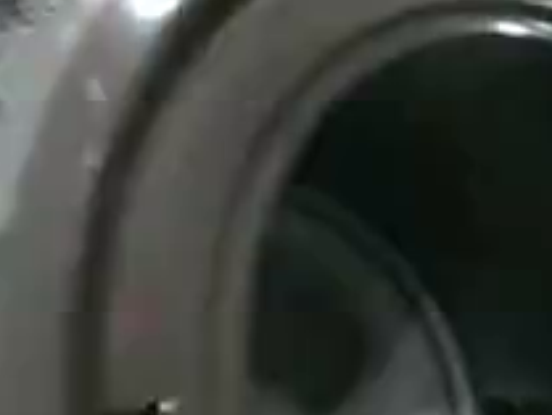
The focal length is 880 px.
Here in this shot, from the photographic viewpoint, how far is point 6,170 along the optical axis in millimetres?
391

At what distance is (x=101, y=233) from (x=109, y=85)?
0.230ft

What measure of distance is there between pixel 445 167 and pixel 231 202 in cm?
14.5

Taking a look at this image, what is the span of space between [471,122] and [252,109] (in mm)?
144

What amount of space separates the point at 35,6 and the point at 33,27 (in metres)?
0.011

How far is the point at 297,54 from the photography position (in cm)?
46.7

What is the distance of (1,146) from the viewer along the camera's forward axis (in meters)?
0.392

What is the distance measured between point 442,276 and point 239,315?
0.144 meters

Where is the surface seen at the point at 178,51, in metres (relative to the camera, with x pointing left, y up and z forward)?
(0.048, 0.077, 0.433)

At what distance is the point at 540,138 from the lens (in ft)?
1.726

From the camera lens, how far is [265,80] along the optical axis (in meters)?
0.456

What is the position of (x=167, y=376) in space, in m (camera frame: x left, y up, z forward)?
(0.050, -0.078, 0.401)

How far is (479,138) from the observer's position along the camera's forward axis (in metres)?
0.518

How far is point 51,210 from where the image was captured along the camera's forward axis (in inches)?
15.64

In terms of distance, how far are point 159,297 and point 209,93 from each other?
10.6 centimetres

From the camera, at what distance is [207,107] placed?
44.0cm

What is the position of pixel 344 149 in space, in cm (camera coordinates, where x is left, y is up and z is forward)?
(-3.9, 3.3, 49.5)

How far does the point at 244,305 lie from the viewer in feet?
1.419
